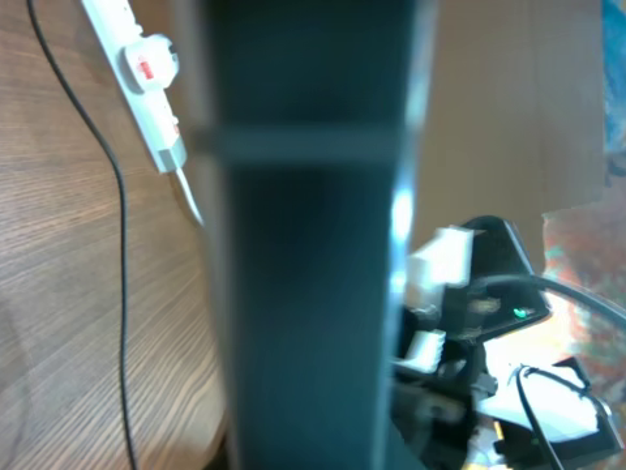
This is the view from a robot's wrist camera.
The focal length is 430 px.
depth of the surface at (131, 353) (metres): 0.41
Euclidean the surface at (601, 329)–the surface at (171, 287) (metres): 2.83
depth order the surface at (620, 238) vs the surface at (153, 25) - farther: surface at (620, 238)
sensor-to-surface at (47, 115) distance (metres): 0.34
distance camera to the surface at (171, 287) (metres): 0.51
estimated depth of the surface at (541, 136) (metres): 0.93
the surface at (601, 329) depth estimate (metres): 2.51
